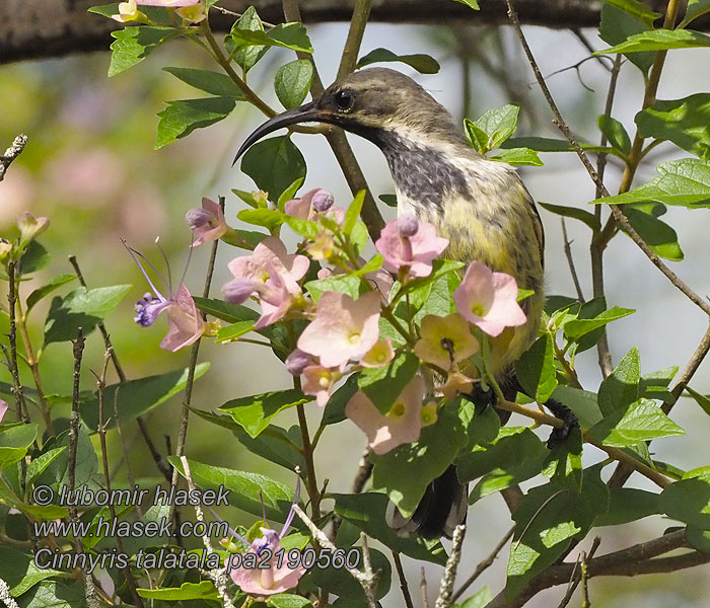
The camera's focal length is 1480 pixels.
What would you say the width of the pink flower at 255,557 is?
21 mm.
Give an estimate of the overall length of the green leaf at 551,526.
31 mm.
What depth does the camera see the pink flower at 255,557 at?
272 mm.
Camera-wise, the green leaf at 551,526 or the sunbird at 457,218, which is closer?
The green leaf.
